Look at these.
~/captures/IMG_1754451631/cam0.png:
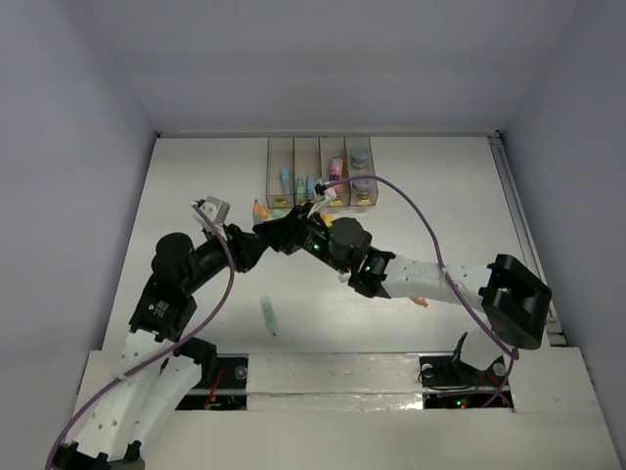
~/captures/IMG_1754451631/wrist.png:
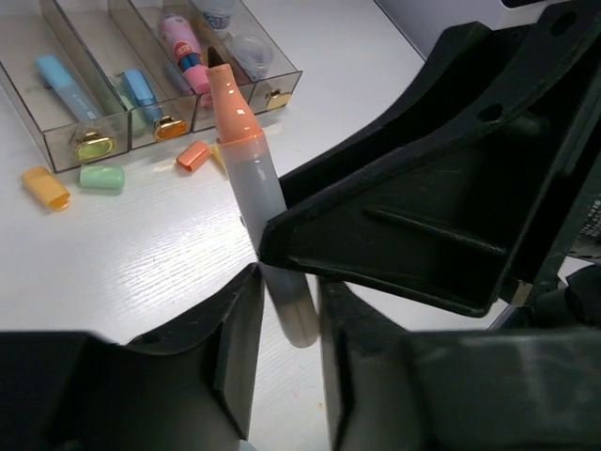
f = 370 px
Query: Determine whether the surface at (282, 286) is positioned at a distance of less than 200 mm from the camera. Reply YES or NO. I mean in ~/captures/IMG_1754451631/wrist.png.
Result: YES
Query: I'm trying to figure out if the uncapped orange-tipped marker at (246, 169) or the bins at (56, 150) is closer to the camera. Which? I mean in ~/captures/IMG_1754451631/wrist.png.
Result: the uncapped orange-tipped marker
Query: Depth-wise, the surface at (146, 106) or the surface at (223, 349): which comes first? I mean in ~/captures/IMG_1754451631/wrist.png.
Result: the surface at (223, 349)
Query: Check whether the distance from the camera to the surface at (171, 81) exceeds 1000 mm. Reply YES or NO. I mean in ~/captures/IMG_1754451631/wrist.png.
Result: NO
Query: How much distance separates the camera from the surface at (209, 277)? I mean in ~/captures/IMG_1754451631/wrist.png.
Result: 384 mm
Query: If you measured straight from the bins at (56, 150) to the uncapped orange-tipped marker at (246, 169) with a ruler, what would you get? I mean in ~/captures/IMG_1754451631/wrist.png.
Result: 322 mm
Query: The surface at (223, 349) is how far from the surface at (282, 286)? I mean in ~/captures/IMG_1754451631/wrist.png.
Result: 50 mm
